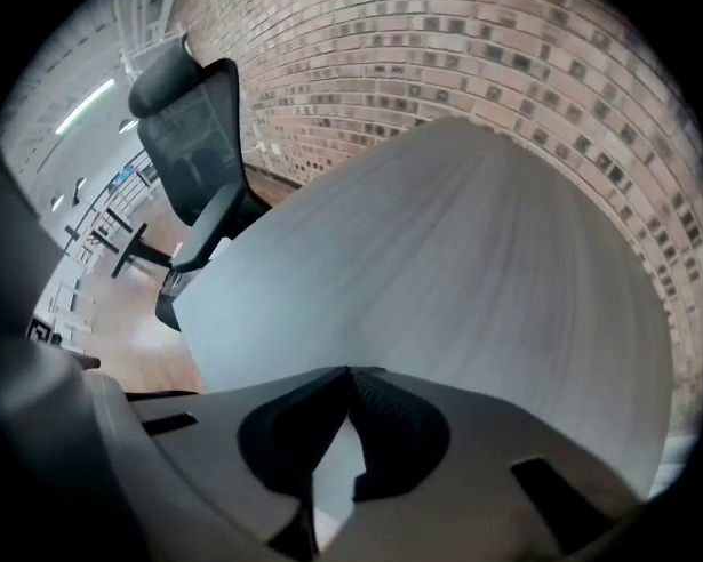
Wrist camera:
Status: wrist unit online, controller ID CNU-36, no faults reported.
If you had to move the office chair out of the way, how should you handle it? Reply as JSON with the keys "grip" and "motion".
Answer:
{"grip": "hold it firmly by the armrest or the backrest frame", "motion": "push or pull it slowly along the floor so that it doesn't tip"}
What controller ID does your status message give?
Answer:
CNU-36
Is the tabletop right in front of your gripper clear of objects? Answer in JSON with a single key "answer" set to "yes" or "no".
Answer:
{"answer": "yes"}
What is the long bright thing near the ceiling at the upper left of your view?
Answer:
A strip light
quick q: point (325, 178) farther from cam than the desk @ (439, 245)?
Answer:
yes
